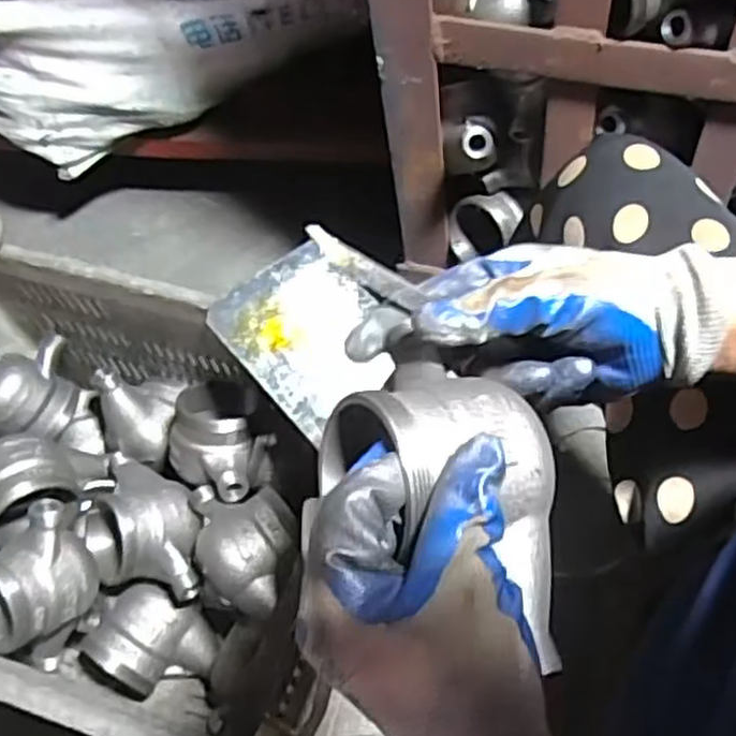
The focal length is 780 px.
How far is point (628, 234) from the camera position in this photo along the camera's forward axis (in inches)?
18.77

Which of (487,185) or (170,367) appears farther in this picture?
(170,367)

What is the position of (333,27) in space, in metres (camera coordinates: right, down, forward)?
(-0.040, -0.418, 0.943)

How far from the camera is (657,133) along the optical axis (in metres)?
0.645

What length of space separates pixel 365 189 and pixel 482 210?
12.20 inches

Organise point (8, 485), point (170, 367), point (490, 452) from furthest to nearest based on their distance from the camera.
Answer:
point (170, 367) > point (8, 485) > point (490, 452)

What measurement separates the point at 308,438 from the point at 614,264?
331mm

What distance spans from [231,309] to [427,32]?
28.3 cm

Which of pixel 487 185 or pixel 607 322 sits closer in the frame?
pixel 607 322

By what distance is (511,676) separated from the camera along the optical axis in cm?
24.9

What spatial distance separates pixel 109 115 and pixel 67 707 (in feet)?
2.176

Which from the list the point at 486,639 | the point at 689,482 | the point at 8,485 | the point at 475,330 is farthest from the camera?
the point at 8,485

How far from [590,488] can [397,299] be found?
0.549 metres

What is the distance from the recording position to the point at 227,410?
0.789m

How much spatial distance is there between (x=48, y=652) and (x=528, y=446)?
0.595 meters

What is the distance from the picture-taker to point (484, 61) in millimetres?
605

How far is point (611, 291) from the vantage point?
333mm

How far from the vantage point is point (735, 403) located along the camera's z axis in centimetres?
43.1

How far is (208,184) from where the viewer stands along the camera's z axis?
111.0 cm

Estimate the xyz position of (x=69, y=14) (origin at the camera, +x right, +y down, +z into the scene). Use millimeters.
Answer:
(-310, -375, 850)

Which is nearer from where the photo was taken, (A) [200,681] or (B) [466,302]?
(B) [466,302]

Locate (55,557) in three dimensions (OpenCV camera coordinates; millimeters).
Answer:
(-249, 152, 687)

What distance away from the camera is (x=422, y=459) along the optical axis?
31.0 centimetres
